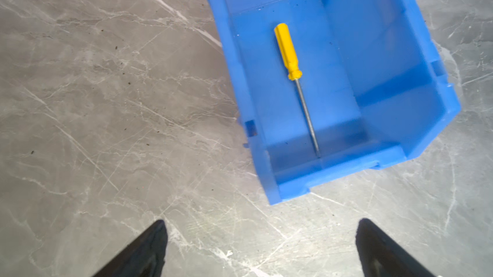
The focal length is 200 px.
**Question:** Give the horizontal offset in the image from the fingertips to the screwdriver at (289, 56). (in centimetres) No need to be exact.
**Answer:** right: 3cm

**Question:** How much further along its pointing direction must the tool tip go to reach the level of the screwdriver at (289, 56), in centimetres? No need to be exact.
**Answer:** approximately 19cm

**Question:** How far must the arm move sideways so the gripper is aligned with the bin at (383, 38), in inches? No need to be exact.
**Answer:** right: 5in

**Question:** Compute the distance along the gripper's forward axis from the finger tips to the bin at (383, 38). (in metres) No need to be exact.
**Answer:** approximately 0.13m

